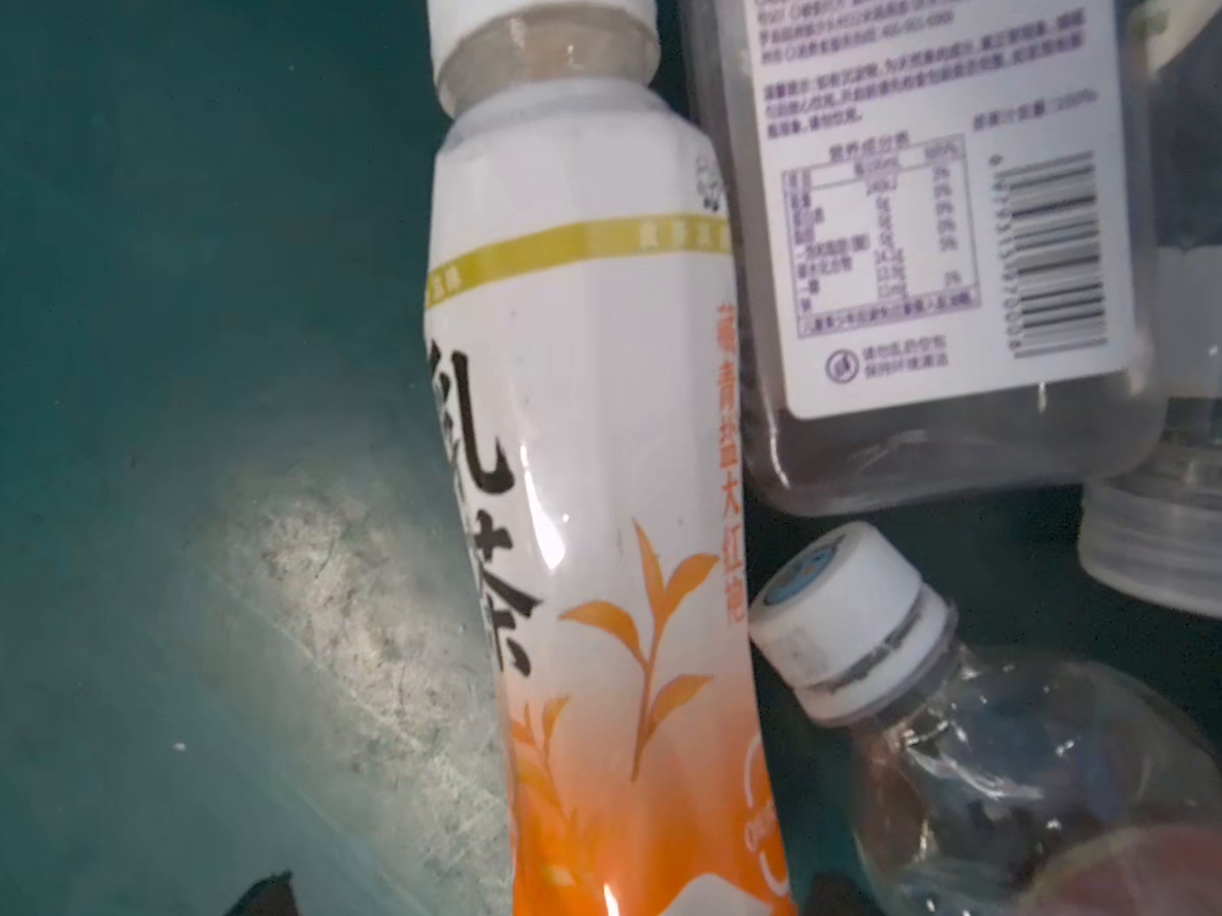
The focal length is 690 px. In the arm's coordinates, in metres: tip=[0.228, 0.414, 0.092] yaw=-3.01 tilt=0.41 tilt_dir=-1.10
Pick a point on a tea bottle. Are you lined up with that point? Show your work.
Tea bottle: at (613, 589)
Spot straight below the gripper: (550, 823)
Gap right in the picture ~ 0.010 m
Gap up in the picture ~ 0.038 m
Picture right, in the arm's axes = (cos(yaw), sin(yaw)) = (cos(-3.01), sin(-3.01)) = (-0.991, -0.131)
Picture up, in the arm's axes = (-sin(yaw), cos(yaw)) = (0.131, -0.991)
Move = gap right * picture right + gap up * picture up = 0.010 * (-0.991, -0.131) + 0.038 * (0.131, -0.991) = (-0.005, -0.039) m
Target = tip + move = (0.228, 0.414) + (-0.005, -0.039) = (0.223, 0.375) m
Length of the move = sqrt((-0.005)**2 + (-0.039)**2) = 0.039 m
Lined up (within 0.02 m)? 0.039 >= 0.02, so no
